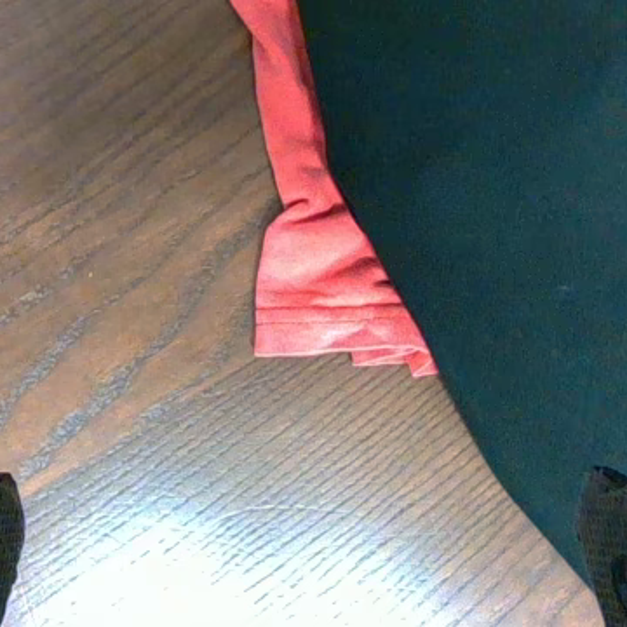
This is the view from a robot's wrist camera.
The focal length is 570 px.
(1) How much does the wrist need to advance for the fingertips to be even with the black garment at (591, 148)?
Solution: roughly 176 mm
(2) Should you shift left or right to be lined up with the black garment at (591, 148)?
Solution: right
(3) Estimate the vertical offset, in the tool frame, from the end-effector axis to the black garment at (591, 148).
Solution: 35 mm up
